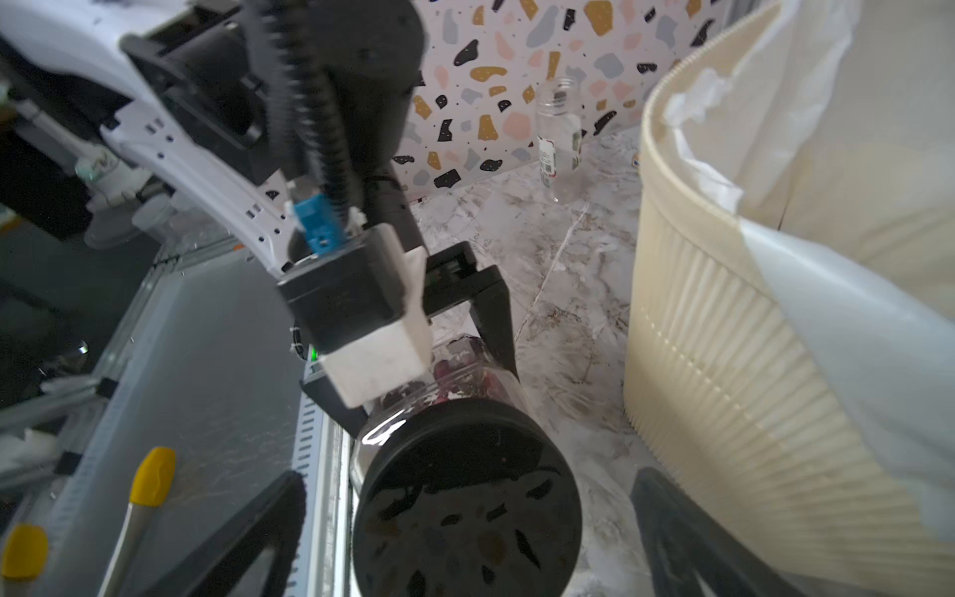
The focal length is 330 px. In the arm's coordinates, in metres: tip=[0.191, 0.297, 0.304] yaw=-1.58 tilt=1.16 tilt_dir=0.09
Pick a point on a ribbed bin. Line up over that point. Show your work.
Ribbed bin: pixel (741, 419)
Going straight down, the gripper lands at: (489, 507)
Gap right in the image ≈ 0.122 m
Gap up in the image ≈ 0.044 m
Image right, in the arm's axes = (cos(yaw), sin(yaw)) = (cos(-1.58), sin(-1.58)) = (-0.009, -1.000)
Image up, in the arm's axes = (-sin(yaw), cos(yaw)) = (1.000, -0.009)
Move = gap right × image right + gap up × image up = 0.122 × (-0.009, -1.000) + 0.044 × (1.000, -0.009) = (0.043, -0.122) m
Target = tip + move = (0.191, 0.297) + (0.043, -0.122) = (0.234, 0.175) m
Length of the move = √(0.043² + (-0.122)²) = 0.129 m
Lined up before the move (within 0.02 m)? 0.129 ≥ 0.02, so no
